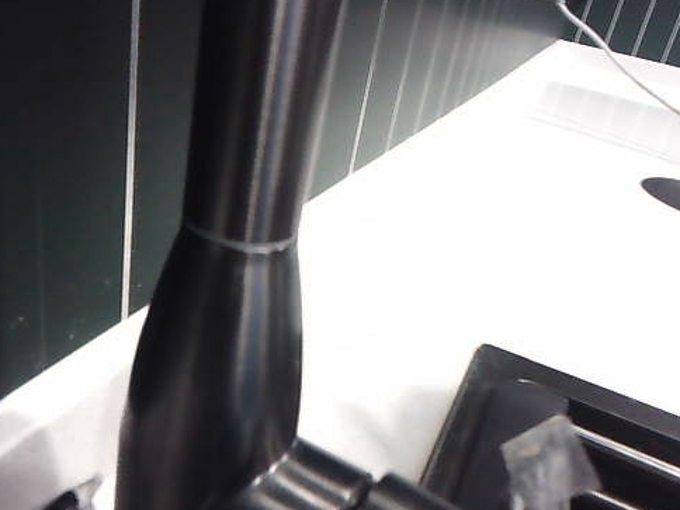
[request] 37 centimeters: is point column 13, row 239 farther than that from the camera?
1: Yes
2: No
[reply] 2
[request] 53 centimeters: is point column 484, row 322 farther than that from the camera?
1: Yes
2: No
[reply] 2
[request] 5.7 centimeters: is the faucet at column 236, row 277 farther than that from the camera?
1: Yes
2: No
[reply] 1
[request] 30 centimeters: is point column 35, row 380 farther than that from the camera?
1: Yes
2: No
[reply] 2
